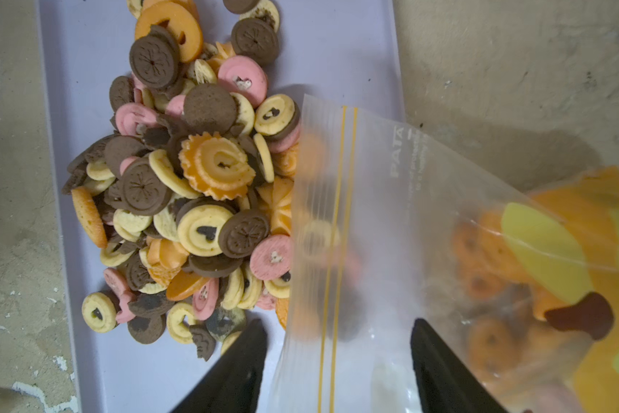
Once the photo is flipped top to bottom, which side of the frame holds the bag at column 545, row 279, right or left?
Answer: right
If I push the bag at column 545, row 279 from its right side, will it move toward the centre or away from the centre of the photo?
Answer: toward the centre
